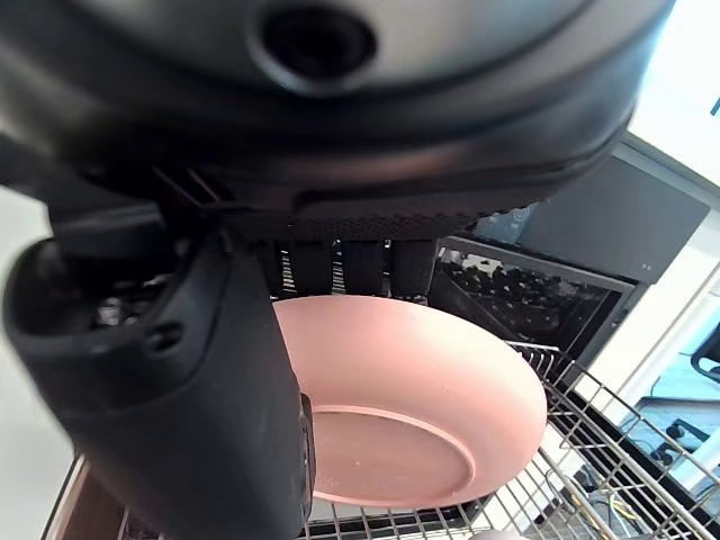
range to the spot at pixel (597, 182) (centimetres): 34
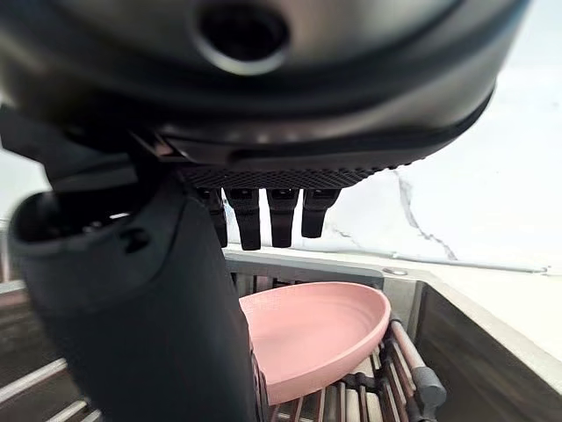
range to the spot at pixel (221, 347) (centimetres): 7
